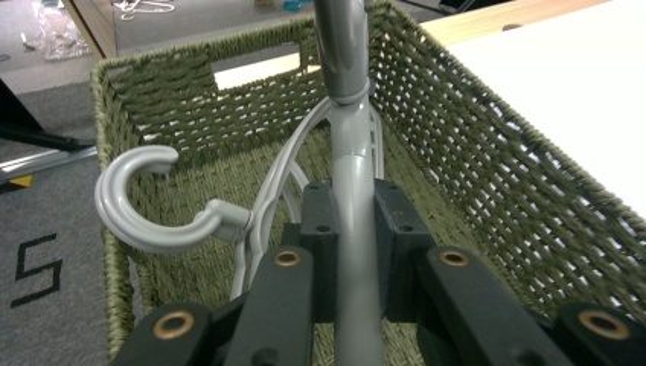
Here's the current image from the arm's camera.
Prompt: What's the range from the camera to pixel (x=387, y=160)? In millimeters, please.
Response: 331 mm

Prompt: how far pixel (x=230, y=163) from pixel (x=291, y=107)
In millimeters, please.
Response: 83 mm

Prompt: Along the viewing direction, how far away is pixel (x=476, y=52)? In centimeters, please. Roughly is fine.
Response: 46 cm

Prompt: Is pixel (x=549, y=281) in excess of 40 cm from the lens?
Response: No

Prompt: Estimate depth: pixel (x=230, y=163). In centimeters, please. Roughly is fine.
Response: 33 cm

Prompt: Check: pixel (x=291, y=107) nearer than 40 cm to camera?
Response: Yes

